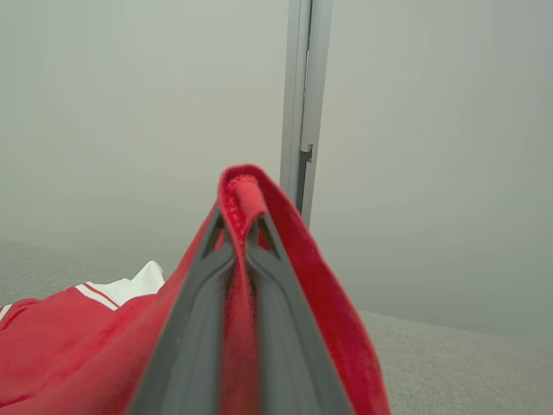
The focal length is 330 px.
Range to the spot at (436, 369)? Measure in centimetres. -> Approximately 33.3 cm.
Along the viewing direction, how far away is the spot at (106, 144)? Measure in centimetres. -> Approximately 69.0 cm.
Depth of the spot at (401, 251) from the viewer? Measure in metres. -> Approximately 0.641 m.
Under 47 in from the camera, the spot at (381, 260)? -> Yes.
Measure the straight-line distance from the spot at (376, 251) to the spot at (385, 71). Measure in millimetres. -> Approximately 327 mm.
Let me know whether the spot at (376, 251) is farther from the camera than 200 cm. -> No.
